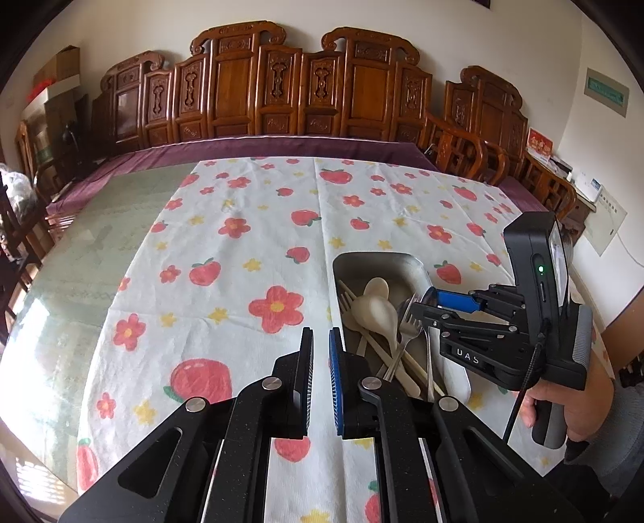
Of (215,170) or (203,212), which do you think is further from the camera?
(215,170)

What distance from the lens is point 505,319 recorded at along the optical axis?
0.586 feet

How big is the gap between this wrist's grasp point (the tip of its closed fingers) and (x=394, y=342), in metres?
0.159

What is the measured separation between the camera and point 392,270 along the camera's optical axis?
1.076 feet

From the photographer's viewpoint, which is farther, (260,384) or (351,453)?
(351,453)

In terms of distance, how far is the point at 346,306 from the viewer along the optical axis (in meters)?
0.294

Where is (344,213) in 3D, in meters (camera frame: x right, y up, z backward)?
(0.043, 0.114, -0.455)

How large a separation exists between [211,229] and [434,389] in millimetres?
413

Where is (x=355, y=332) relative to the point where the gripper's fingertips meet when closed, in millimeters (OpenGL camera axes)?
(41, -34, -156)

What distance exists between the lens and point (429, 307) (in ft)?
0.712

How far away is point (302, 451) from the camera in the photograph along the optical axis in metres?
0.194

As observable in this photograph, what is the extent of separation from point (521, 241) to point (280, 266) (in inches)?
11.91

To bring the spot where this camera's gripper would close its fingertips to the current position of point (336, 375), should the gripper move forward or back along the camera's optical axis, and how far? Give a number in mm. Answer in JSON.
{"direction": "back", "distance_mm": 44}

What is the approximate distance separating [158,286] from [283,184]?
1.110ft

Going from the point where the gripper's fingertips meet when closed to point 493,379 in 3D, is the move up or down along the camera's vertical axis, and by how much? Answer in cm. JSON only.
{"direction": "down", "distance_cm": 3.6}

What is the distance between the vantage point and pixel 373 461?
0.622 feet

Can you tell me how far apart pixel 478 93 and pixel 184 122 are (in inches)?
66.47

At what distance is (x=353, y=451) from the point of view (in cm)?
19.7

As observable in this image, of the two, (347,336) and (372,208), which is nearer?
(347,336)

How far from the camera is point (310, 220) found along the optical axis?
0.432 meters

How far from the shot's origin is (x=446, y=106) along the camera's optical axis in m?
1.025

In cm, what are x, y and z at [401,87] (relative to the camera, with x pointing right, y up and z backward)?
(41.7, 97.5, -97.9)

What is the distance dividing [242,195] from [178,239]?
166 mm

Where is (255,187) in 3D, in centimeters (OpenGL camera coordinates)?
(-14.3, 18.6, -50.0)

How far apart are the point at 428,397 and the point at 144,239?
0.508m

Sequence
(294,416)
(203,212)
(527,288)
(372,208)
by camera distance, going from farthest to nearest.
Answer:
(372,208)
(203,212)
(527,288)
(294,416)

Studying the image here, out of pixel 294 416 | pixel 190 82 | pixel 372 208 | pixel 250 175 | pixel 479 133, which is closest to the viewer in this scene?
pixel 294 416
